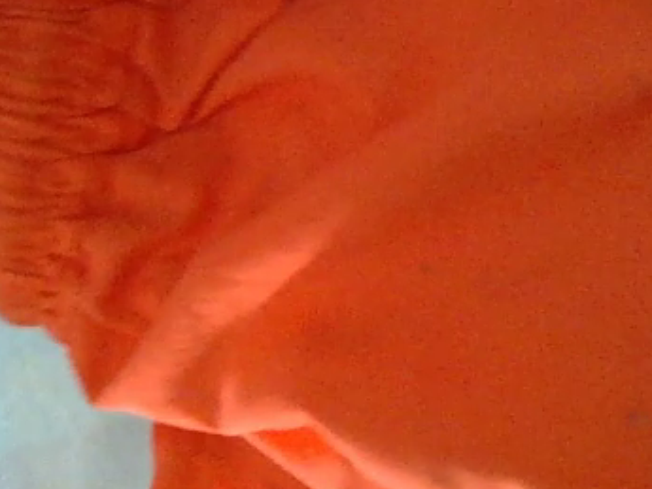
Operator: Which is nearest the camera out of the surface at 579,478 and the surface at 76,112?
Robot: surface at 579,478
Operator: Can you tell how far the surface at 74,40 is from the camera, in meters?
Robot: 0.161
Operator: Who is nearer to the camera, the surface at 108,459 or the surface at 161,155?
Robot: surface at 161,155
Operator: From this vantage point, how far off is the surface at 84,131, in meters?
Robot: 0.167
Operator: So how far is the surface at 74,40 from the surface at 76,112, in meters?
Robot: 0.016
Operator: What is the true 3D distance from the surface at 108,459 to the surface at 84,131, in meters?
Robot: 0.206
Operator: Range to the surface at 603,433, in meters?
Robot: 0.108
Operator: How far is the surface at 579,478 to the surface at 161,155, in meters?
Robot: 0.110
